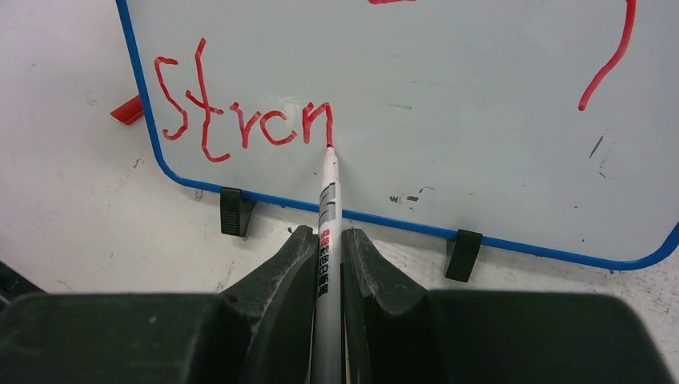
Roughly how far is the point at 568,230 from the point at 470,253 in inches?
1.96

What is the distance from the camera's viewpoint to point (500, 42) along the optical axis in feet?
0.48

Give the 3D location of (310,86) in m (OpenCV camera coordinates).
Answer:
(-0.014, -0.054, 0.178)

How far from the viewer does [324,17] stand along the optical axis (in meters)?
0.16

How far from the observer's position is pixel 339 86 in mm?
174

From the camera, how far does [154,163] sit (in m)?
0.27

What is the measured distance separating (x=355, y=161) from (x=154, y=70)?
0.418 ft

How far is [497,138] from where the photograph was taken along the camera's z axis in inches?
6.52

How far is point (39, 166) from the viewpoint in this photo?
28.3 centimetres

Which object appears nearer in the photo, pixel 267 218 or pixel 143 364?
pixel 143 364

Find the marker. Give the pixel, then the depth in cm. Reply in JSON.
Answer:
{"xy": [327, 192], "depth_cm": 16.1}

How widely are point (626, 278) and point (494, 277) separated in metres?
0.07

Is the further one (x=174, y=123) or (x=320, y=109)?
(x=174, y=123)

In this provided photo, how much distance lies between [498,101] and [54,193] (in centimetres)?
32.1

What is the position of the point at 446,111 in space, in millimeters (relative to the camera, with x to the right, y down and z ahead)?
(52, -38, 166)

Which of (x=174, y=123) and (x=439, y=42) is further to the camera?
(x=174, y=123)

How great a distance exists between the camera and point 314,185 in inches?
8.15

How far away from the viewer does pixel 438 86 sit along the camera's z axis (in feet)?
0.53
